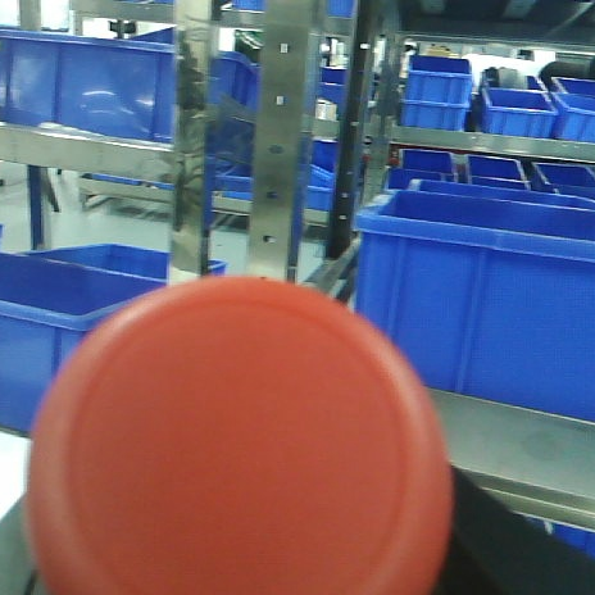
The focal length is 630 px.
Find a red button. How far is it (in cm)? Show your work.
Position in the image: (244, 448)
Edges: (31, 446), (444, 446)
Size in the image = 444 - 31 = 413 px
True size ~ 4.8 cm
Depth = focal length * true size / size in the image = 630 * 4.8 / 413 = 7.3 cm
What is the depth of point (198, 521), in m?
0.066
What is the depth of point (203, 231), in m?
0.697
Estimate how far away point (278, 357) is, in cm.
7.3
